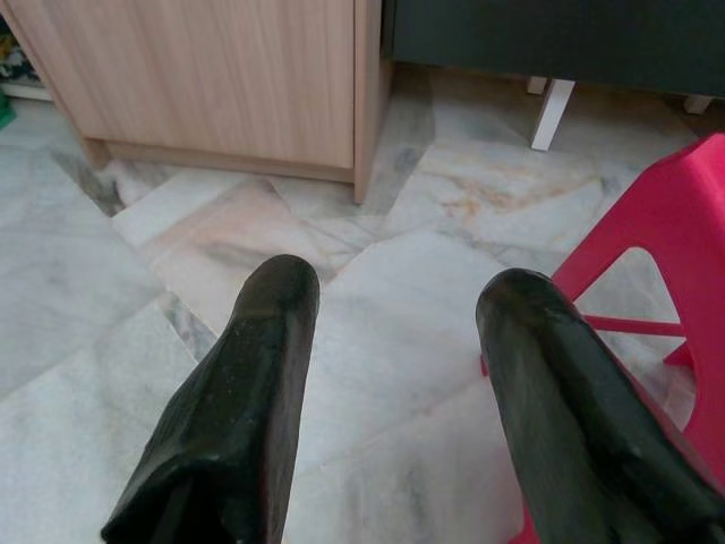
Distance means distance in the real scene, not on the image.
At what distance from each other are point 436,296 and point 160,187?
1.967 feet

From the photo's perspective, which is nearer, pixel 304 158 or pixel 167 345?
pixel 167 345

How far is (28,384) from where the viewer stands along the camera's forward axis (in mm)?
679

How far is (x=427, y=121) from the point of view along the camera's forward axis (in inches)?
43.65

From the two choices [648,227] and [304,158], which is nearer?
[648,227]

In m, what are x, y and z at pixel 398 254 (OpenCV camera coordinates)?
(0.061, -0.033, 0.848)

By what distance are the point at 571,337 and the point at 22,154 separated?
48.33 inches

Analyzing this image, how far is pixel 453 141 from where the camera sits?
1065 mm

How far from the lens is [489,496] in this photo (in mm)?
602

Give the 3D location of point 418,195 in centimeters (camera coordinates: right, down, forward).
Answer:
(11.0, -15.8, 94.7)

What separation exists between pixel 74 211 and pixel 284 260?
96.9 centimetres

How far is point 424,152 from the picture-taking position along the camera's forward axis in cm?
103.5

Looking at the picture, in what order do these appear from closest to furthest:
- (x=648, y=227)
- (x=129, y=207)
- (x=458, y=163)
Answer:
(x=648, y=227) → (x=129, y=207) → (x=458, y=163)

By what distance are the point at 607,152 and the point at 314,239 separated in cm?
71.5

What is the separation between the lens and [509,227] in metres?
0.90

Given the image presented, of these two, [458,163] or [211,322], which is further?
[458,163]

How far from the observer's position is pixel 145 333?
734 mm

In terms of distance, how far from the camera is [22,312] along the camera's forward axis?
754 millimetres

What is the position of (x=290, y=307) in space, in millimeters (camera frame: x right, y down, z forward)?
(-13, 6, 81)

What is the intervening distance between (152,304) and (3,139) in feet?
2.04

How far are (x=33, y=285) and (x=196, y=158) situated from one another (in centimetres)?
36.9

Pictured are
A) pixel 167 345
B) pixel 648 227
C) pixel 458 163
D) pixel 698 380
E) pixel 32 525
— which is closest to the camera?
pixel 698 380

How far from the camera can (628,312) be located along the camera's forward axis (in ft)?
2.55
